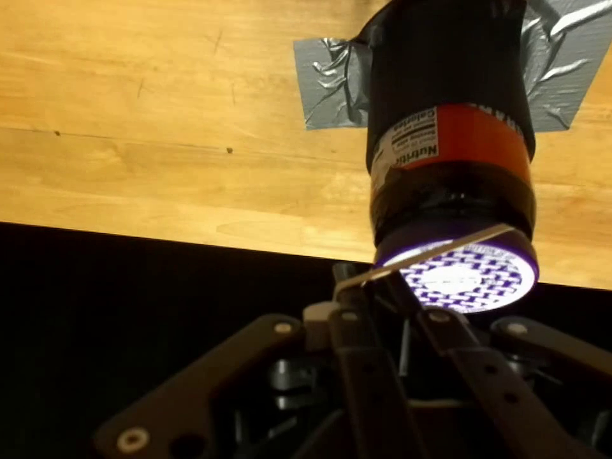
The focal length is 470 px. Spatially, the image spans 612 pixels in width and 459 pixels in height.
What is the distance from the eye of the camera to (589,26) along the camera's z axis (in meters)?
0.249

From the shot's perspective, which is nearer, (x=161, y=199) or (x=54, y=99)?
(x=54, y=99)

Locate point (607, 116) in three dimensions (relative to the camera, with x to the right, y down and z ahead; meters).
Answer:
(0.186, -0.070, 0.300)

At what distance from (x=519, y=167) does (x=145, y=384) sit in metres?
0.585

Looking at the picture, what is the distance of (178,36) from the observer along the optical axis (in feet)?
0.906

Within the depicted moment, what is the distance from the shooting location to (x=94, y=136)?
364mm

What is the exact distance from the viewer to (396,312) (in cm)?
15.0

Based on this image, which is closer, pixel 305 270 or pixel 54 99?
pixel 54 99

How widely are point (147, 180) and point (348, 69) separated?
21.3 centimetres

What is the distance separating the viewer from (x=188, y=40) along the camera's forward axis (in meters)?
0.278

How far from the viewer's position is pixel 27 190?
44.6cm

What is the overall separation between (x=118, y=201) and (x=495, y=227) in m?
0.364

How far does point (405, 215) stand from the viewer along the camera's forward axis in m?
0.195

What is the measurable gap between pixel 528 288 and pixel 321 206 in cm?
23.2

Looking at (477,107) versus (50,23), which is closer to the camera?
(477,107)

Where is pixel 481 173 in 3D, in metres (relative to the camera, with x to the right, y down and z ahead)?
(0.071, -0.023, 0.194)

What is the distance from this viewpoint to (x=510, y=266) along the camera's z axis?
19.1 centimetres

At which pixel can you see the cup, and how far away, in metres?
(449, 75), 0.221 metres

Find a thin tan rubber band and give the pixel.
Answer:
[439, 250]
